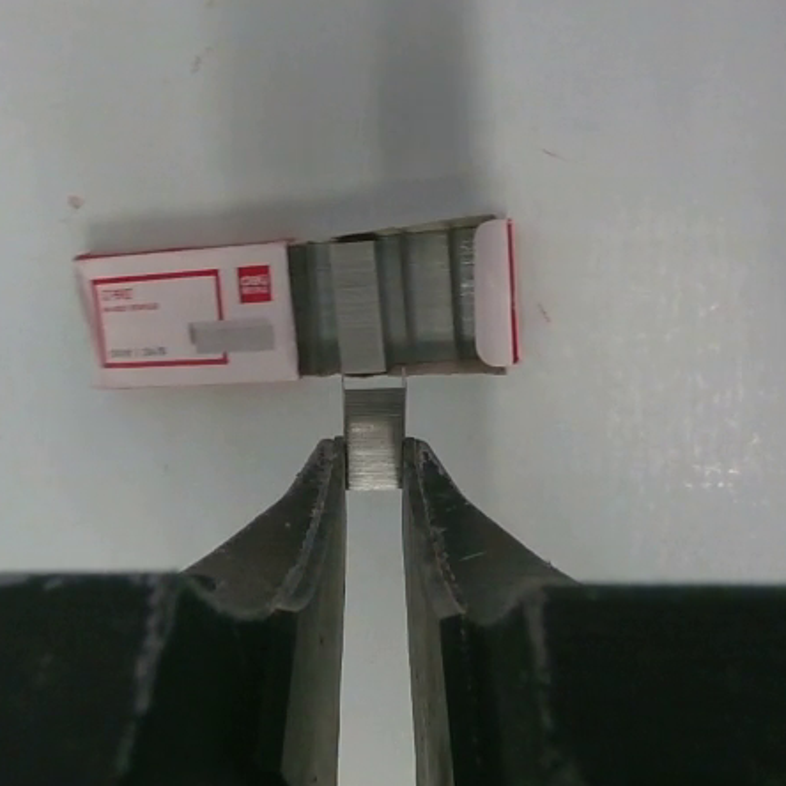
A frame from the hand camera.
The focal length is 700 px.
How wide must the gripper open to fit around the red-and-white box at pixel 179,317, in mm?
38 mm.
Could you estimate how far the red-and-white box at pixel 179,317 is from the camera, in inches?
7.8 in.
